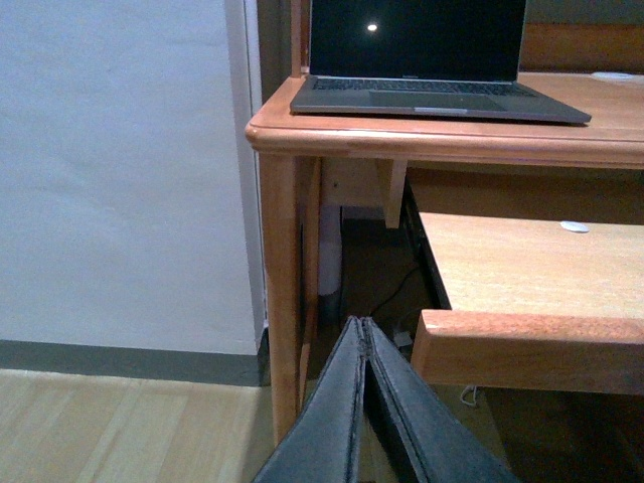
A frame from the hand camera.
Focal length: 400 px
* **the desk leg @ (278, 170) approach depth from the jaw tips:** 12 inches
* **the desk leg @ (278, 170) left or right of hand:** Left
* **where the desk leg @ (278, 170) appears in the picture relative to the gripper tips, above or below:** Above
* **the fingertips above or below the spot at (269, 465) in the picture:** Above
